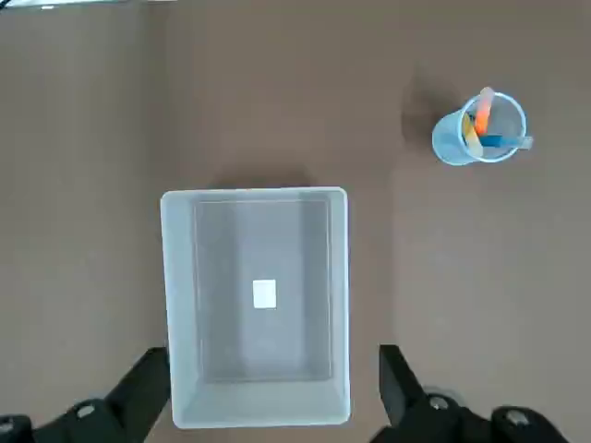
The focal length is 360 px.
From this vantage point, how far off is pixel (x=79, y=280)?
(a) 0.563 m (b) 1.157 m
a
Say whether pixel (x=145, y=291) is located less than 0.3 m from the camera that shot this.
(a) Yes (b) No
b
Distance of pixel (x=321, y=175) relative to pixel (x=177, y=289)?
(a) 0.027 m (b) 0.125 m (c) 0.058 m (d) 0.269 m
d
Distance between pixel (x=79, y=280) and pixel (x=145, y=291) please
(a) 0.053 m (b) 0.105 m
b
If you measured straight from pixel (x=480, y=300) to pixel (x=29, y=324) with a ruler, what would you get?
(a) 0.467 m (b) 0.301 m (c) 0.723 m (d) 1.119 m
c
